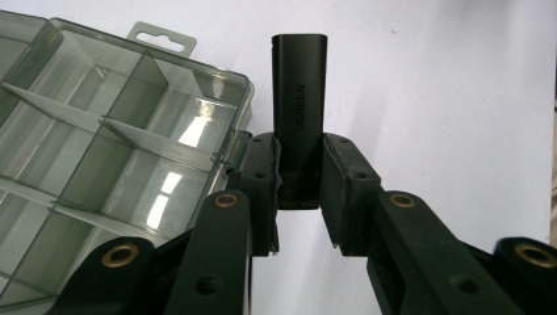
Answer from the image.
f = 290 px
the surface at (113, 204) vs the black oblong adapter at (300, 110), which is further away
The surface at (113, 204).

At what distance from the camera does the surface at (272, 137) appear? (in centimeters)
10.0 centimeters.

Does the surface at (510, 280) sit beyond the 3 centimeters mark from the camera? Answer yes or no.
Yes.

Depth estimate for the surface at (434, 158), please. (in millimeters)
185 millimeters.

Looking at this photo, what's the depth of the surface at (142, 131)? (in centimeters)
14.2 centimeters.

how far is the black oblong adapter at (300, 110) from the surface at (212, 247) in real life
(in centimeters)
5.2 centimeters.

